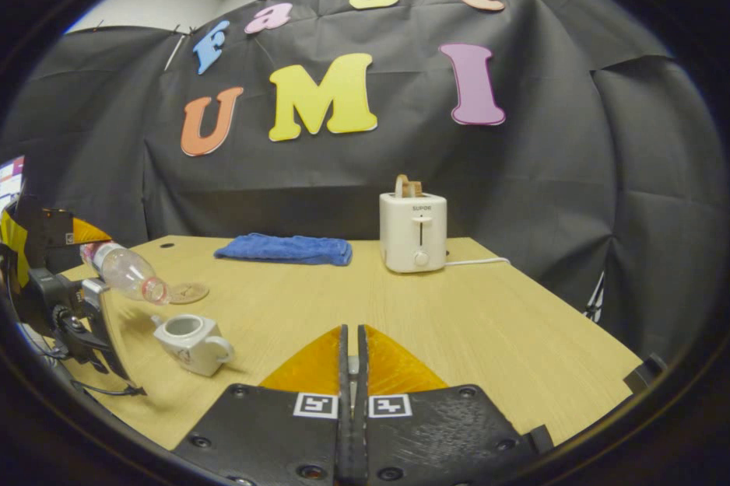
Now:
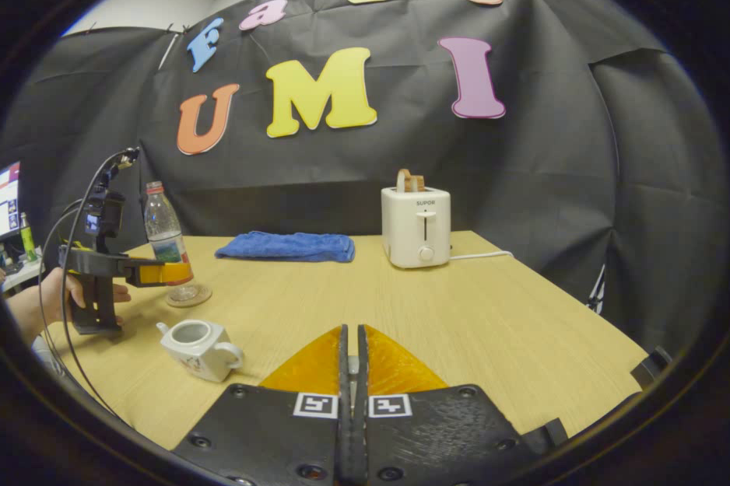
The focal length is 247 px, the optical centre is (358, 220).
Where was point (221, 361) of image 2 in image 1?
[211, 354]
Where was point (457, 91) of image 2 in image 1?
[457, 97]
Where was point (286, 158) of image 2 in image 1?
[287, 161]
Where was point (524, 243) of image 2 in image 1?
[521, 250]
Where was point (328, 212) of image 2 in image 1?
[327, 216]
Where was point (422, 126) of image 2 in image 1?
[421, 132]
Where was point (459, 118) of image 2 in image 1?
[458, 125]
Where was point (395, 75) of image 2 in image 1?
[396, 81]
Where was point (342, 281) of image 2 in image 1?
[337, 283]
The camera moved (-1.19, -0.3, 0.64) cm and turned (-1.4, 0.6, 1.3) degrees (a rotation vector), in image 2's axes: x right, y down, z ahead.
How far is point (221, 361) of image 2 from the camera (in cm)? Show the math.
Match in image 1: (211, 354)
Lens distortion: too large to triangulate
Estimated depth: about 17.1 cm
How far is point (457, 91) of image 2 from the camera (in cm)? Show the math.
Match in image 1: (457, 97)
Lens distortion: too large to triangulate
Estimated depth: about 55.0 cm
